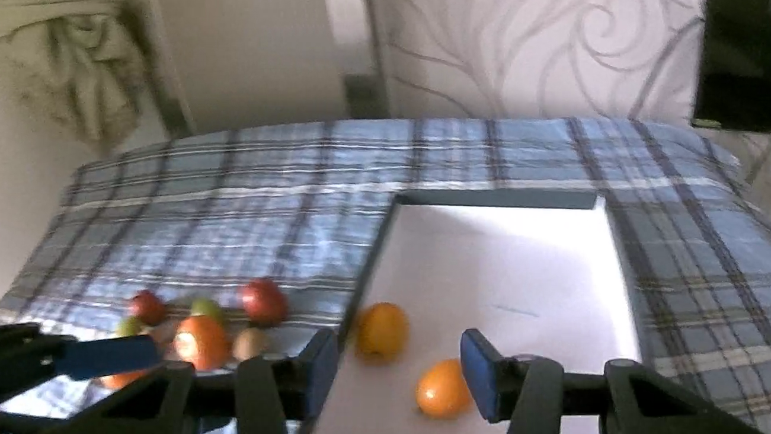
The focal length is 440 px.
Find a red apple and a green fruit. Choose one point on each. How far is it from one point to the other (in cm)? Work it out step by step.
Red apple: at (264, 301), depth ≈ 30.1 cm
Green fruit: at (201, 306), depth ≈ 30.5 cm
Difference in the image plane ≈ 5.3 cm
Depth difference = 30.5 - 30.1 = 0.4 cm
Total distance = √(difference in the image plane² + depth difference²) = √(5.3² + 0.4²) = 5.3 cm
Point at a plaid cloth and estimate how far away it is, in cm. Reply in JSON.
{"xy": [198, 216], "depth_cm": 44.9}
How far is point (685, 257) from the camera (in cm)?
30.6
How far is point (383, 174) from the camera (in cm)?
46.4
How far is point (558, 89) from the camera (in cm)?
60.6
